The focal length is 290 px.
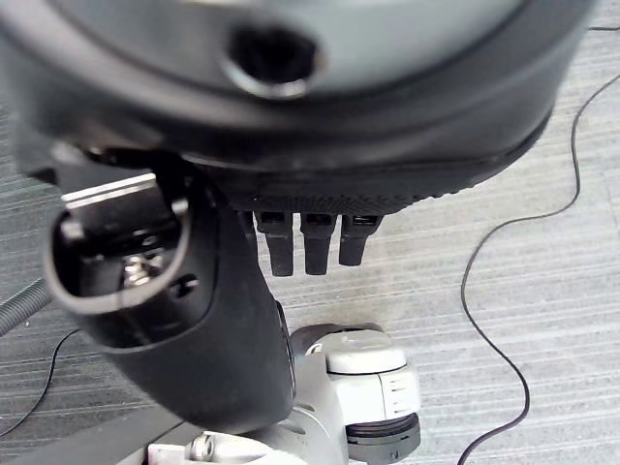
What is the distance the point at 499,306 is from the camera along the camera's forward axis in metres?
0.615

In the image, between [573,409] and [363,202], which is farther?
[573,409]

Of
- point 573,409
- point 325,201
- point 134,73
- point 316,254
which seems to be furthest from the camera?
point 573,409

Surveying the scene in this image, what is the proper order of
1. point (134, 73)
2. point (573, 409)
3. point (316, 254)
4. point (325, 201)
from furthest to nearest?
point (573, 409)
point (316, 254)
point (325, 201)
point (134, 73)

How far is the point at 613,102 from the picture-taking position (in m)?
0.615

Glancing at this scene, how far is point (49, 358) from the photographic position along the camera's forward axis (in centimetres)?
70.1

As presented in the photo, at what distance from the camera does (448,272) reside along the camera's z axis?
0.631 m

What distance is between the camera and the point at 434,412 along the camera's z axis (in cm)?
62.0

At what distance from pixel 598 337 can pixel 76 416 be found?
115.7 centimetres

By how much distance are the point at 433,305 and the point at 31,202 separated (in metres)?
1.060

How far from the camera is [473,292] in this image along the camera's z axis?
0.623 metres

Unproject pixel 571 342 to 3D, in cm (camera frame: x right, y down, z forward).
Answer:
(53.3, 20.3, 59.6)

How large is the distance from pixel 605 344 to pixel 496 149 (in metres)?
0.797

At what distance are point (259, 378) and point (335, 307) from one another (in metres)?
0.585

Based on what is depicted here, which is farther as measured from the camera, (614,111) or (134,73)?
(614,111)

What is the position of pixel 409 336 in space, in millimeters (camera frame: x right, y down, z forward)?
(215, 203, 634)

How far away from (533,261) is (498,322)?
147mm

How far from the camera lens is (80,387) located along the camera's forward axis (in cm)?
68.4

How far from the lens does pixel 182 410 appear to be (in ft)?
0.242

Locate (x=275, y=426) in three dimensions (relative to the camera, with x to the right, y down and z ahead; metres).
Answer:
(-0.014, 0.073, 0.116)

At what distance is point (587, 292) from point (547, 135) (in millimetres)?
339

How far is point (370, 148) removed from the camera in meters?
0.060

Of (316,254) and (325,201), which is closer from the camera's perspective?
(325,201)
